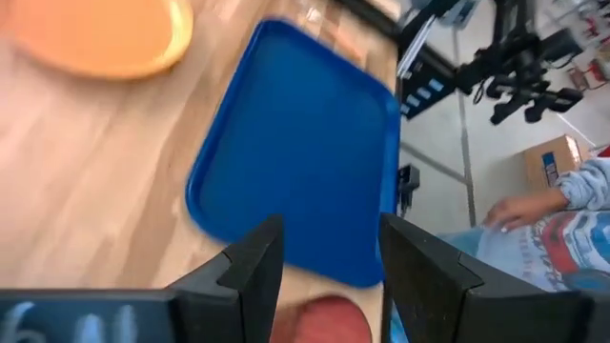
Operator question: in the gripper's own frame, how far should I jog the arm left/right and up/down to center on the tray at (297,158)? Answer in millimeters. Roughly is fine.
left: 28 mm and down: 101 mm
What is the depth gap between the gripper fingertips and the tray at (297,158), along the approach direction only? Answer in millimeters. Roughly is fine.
~415 mm
